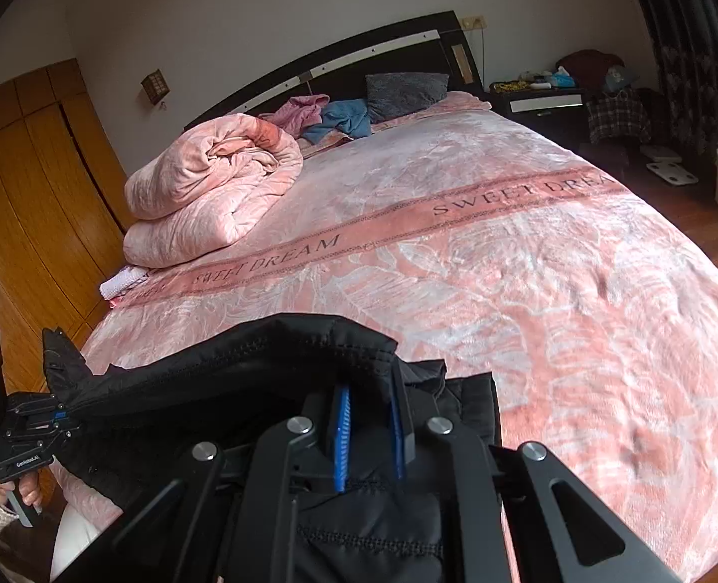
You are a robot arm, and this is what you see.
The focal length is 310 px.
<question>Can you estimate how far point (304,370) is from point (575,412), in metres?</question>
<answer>0.209 metres</answer>
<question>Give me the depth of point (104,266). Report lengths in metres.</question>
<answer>1.781 metres</answer>
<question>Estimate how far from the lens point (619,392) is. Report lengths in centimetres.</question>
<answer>17.1 centimetres</answer>
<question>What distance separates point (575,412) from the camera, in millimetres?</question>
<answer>181 millimetres</answer>
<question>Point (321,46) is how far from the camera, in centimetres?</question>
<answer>140.2 centimetres</answer>
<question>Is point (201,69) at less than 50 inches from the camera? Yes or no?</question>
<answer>no</answer>
